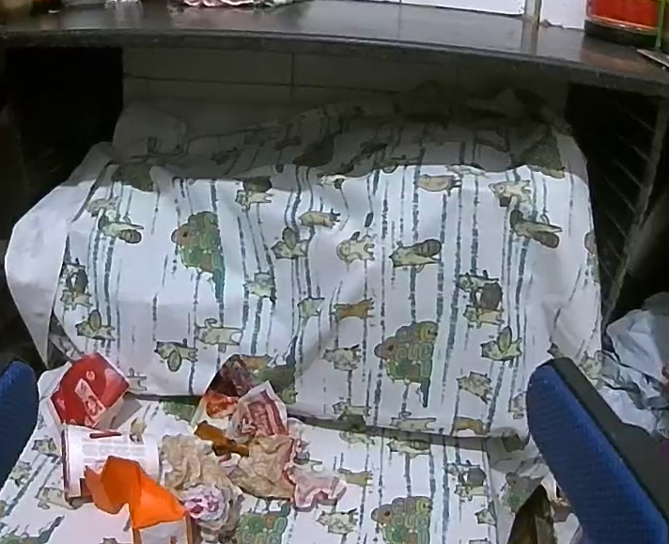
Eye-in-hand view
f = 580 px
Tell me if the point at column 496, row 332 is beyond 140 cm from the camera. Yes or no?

No

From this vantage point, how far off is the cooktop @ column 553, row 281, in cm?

Not found

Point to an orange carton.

column 146, row 508

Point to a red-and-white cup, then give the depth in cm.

column 87, row 393, 62.7 cm

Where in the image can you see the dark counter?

column 327, row 31

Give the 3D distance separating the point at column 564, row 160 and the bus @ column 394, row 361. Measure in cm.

Not in frame

